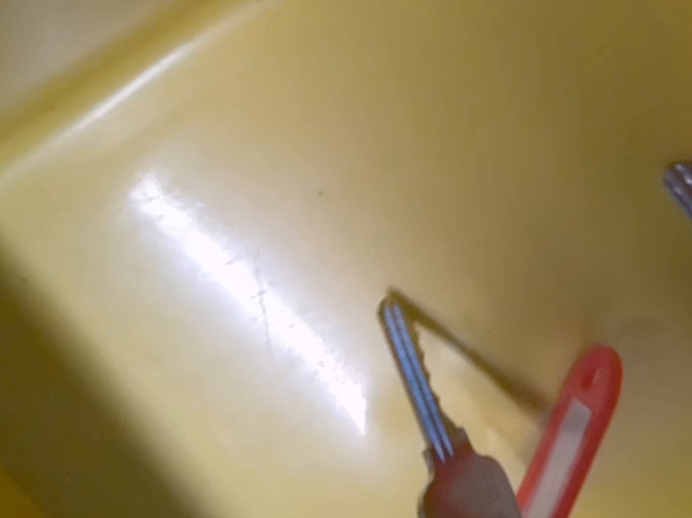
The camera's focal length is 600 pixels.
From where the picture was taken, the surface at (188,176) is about 12.3 cm away.
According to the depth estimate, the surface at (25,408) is 14.3 cm from the camera.
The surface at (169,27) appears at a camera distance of 11.4 cm.
